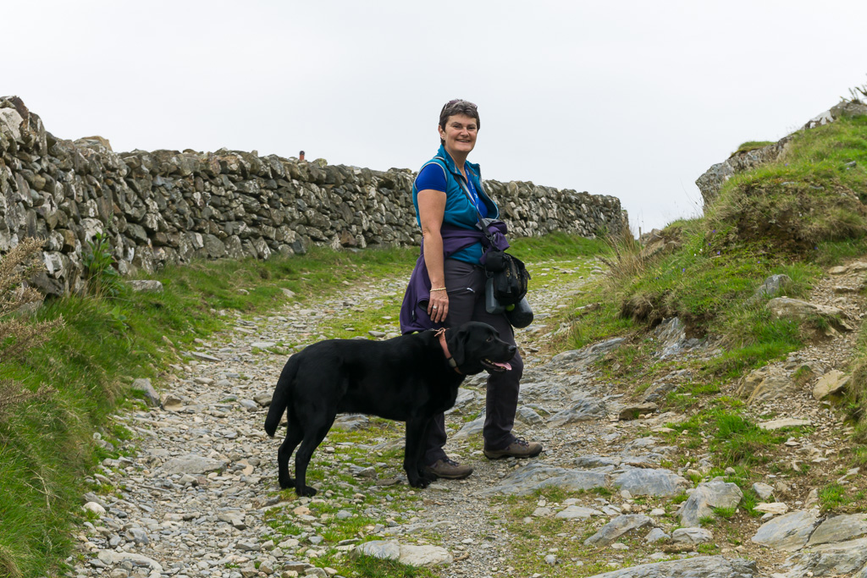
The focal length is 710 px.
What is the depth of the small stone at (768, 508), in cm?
369.3
